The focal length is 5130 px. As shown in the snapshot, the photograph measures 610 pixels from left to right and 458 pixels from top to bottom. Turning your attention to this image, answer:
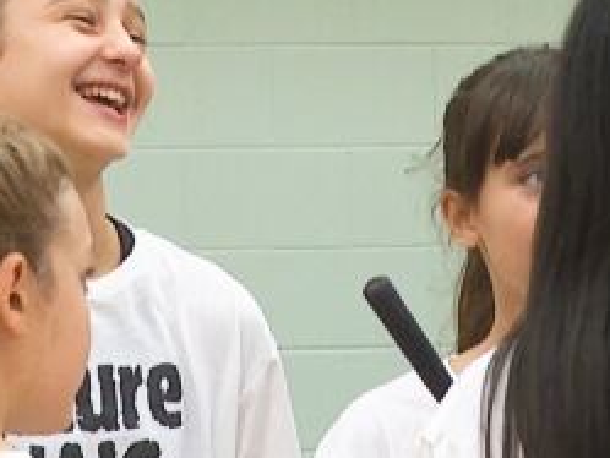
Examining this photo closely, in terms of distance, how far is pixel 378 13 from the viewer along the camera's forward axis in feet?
31.6

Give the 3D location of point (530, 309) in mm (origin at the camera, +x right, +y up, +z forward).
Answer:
(172, -62, 3914)

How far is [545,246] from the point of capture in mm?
3926

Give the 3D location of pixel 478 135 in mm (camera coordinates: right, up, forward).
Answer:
(202, 108, 5958)

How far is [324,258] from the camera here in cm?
960

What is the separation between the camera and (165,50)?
9.43 m

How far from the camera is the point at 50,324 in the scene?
4180 millimetres

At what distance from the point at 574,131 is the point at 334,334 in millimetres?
5727

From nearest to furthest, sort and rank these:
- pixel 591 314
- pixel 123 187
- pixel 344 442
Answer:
pixel 591 314
pixel 344 442
pixel 123 187

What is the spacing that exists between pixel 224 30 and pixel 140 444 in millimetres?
3486

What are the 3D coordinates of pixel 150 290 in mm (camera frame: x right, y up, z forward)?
(-186, -74, 6208)

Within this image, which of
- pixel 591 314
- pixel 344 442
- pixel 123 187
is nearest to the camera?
pixel 591 314

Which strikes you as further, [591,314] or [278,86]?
[278,86]

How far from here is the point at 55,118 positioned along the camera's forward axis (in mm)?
6146

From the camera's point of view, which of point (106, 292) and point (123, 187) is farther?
point (123, 187)

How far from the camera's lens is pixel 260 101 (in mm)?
9501

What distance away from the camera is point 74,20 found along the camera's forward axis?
6295 mm

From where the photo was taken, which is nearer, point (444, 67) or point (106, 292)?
point (106, 292)

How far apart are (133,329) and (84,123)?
255 mm

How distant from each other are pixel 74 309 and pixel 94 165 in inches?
76.8

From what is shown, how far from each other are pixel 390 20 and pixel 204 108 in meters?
0.42

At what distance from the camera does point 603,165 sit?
12.7ft

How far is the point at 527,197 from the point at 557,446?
2.12 meters
